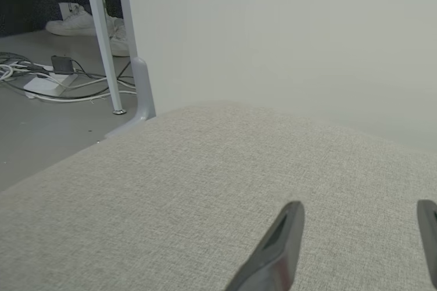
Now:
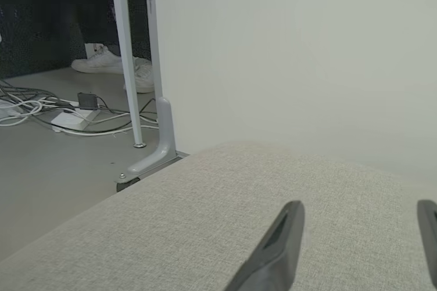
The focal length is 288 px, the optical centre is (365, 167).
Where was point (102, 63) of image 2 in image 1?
[79, 25]
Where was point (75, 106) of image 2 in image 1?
[50, 71]
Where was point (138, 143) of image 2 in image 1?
[117, 110]
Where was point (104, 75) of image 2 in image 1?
[81, 38]
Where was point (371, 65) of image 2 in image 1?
[364, 20]
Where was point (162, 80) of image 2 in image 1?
[136, 38]
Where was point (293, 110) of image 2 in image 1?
[279, 71]
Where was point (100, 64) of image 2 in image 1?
[76, 26]
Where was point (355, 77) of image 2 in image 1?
[346, 34]
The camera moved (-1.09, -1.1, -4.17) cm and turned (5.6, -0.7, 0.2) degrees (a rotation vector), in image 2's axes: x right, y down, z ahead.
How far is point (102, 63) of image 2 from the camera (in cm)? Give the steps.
In image 1: (79, 25)
Lens distortion: too large to triangulate
Depth by eye: about 133.9 cm
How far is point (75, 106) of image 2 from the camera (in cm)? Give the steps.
In image 1: (50, 71)
Lens distortion: too large to triangulate
Depth by eye: about 108.7 cm
